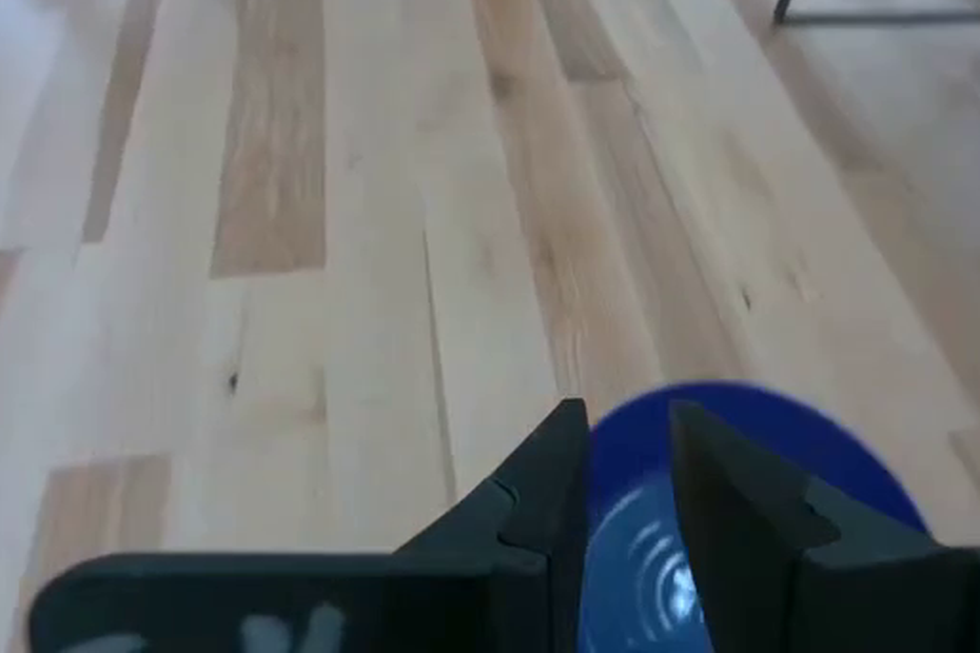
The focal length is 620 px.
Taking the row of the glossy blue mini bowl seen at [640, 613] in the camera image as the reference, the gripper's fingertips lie above it.
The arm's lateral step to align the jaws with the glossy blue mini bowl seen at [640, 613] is 1 cm to the right.
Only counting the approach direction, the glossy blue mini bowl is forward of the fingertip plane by 5 cm.
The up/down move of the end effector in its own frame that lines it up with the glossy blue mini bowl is 10 cm down.
